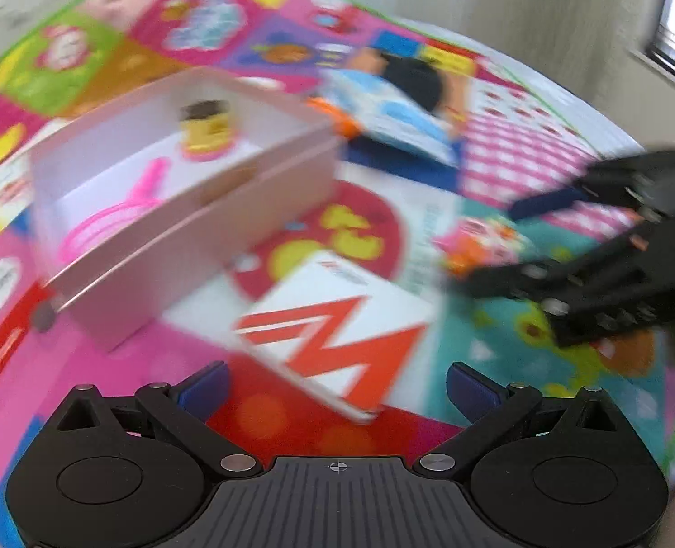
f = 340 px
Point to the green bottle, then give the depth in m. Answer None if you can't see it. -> None
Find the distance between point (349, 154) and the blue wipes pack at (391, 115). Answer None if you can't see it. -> 0.062 metres
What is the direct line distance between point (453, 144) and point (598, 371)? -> 0.253 metres
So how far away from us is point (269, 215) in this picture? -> 0.209 metres
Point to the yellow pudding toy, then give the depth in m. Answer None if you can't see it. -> (205, 127), 0.256 metres
